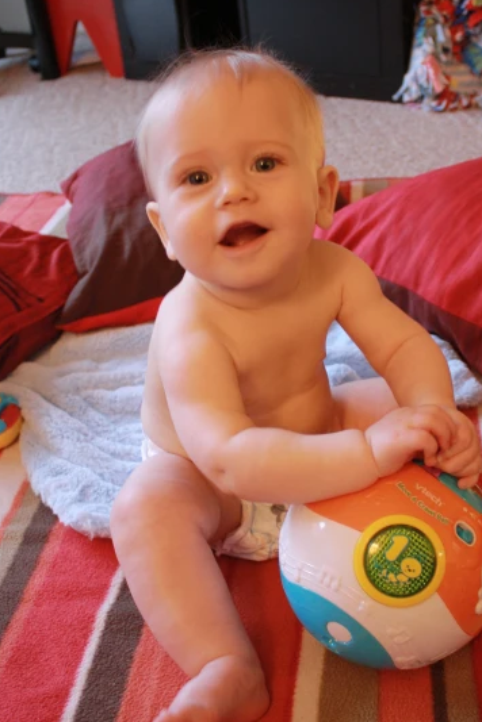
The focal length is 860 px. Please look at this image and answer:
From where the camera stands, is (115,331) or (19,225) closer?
(115,331)

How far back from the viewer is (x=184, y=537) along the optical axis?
725 mm

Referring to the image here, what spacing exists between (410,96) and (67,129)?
2.86ft

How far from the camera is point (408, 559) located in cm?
63

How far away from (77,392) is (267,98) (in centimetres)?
53

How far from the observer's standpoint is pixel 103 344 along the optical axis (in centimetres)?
118

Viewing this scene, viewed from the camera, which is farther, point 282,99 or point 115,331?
point 115,331

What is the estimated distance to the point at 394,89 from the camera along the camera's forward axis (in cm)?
209

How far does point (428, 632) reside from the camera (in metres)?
0.63

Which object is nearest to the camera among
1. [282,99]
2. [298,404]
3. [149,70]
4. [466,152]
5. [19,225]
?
[282,99]

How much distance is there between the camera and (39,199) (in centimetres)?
158

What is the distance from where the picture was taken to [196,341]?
0.73 m

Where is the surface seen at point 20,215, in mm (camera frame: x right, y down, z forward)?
(-390, -259, 1535)

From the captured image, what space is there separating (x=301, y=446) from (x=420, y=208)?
0.54m

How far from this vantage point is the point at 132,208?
1.22 meters

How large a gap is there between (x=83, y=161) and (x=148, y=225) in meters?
0.84

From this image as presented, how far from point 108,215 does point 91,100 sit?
131cm

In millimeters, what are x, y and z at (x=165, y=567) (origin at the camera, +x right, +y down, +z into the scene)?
(-61, 168, 709)

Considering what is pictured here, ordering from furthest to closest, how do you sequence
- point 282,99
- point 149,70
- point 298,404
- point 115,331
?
point 149,70 → point 115,331 → point 298,404 → point 282,99

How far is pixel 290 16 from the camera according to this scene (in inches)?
85.0

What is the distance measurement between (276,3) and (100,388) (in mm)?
1449

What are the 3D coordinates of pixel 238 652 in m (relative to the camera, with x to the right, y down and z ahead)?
(0.00, 0.23, 0.67)

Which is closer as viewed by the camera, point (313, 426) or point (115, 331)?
point (313, 426)
